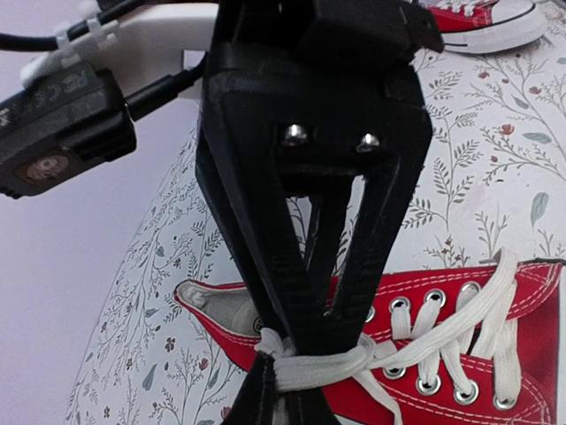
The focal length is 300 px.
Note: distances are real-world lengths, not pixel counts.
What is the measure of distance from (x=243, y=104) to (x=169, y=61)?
4.2cm

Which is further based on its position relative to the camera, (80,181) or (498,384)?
(80,181)

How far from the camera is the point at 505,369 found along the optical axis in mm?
77

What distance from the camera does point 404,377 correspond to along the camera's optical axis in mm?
99

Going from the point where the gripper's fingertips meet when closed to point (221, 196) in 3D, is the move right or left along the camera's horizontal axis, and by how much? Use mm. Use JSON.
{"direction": "left", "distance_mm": 21}

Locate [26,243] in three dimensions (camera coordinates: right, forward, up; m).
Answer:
(-0.382, 0.340, -0.052)

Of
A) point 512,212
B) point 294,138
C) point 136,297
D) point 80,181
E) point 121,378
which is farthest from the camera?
point 80,181

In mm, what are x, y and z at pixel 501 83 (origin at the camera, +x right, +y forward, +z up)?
(197, 202, 111)

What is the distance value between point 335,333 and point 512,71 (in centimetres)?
28.3

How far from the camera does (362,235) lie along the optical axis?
0.272ft

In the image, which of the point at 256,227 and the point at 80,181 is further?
the point at 80,181

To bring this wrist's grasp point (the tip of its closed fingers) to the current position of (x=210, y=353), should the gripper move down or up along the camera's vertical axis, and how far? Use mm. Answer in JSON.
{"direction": "down", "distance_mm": 71}

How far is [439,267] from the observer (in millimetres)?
163

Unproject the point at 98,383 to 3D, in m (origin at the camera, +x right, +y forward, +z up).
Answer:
(-0.240, 0.302, -0.231)

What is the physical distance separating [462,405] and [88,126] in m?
0.154

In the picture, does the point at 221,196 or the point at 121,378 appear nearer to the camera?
the point at 221,196

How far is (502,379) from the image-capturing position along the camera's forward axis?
0.075 meters

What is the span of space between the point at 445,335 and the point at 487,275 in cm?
3.4

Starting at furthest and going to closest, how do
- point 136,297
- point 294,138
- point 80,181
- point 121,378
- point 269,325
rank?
point 80,181 → point 136,297 → point 121,378 → point 269,325 → point 294,138

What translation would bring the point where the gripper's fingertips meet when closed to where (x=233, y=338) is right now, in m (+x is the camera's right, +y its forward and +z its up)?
(-0.024, 0.050, -0.015)

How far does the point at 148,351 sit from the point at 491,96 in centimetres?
41.8

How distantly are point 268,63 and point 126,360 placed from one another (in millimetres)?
362

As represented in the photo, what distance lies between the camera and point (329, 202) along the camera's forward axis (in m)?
0.122

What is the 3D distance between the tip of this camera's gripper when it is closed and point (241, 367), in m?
0.082

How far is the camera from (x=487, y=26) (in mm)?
202

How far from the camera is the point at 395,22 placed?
6.4cm

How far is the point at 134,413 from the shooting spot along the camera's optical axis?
0.235 metres
